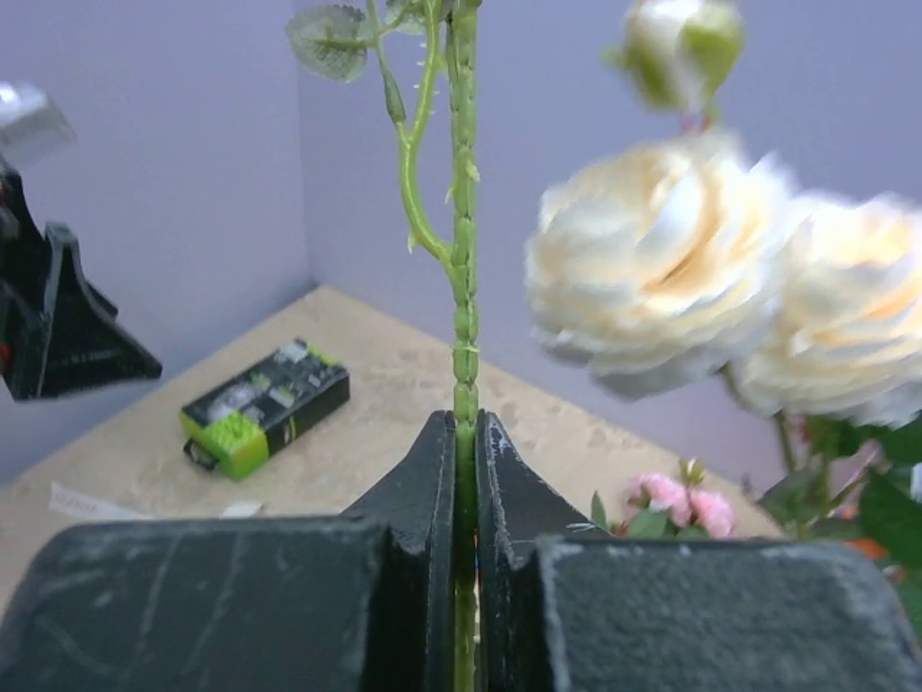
Is the green-and-black box at (x=251, y=417) wider than 300 mm in width?
nope
In the frame, is the green-and-black box at (x=251, y=417) to the right or to the left of the pink rose at (x=651, y=490)?
left
